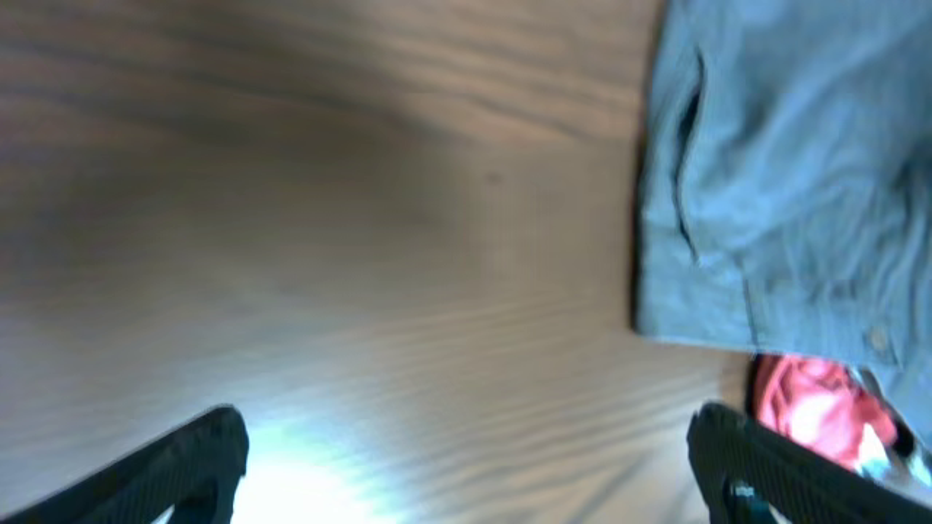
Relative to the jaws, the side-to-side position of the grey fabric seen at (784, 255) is twenty-two centimetres right.
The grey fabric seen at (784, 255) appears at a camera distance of thirty-three centimetres.
